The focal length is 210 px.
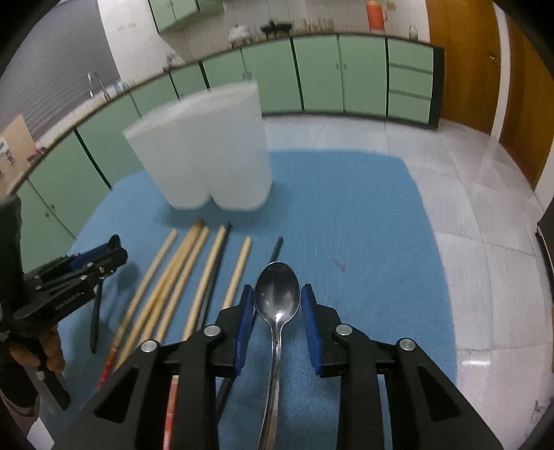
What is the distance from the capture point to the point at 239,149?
175 millimetres

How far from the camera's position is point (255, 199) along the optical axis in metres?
0.23

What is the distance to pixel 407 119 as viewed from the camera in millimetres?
1331

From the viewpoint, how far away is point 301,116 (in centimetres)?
170.1

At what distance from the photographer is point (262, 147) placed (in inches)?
7.83

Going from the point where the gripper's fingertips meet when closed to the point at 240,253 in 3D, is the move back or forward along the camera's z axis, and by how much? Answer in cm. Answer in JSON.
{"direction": "forward", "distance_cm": 6.9}

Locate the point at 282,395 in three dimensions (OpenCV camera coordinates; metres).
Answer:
(0.003, 0.107, 0.114)

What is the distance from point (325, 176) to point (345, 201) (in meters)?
0.05

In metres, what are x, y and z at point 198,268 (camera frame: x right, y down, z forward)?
(-0.076, 0.032, 0.196)

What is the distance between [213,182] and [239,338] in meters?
0.17

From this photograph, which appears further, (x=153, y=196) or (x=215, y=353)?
(x=153, y=196)

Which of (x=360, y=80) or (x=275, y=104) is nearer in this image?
(x=360, y=80)

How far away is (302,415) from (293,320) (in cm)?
7.4

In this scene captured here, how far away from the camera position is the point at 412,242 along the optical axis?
0.558 ft

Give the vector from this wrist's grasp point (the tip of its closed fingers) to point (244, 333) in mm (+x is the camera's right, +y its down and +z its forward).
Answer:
(-15, 5, -46)

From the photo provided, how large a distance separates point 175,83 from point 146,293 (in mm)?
1949

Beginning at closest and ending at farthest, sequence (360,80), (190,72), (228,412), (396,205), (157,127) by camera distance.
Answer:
1. (228,412)
2. (157,127)
3. (396,205)
4. (360,80)
5. (190,72)

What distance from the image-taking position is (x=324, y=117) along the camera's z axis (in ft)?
5.30

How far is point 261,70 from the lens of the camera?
1.46 metres

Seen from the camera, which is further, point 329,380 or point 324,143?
point 324,143

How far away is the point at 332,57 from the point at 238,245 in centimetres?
176.5

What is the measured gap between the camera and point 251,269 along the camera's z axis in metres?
0.18

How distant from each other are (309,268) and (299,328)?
0.05 meters

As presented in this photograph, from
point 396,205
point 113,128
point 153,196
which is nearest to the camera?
point 396,205

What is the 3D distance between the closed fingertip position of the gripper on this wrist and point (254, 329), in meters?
0.04

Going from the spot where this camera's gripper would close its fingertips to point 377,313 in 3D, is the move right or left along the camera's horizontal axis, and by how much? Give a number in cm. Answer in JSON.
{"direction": "right", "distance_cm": 7.4}

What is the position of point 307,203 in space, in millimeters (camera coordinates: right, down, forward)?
(33, -35, 226)
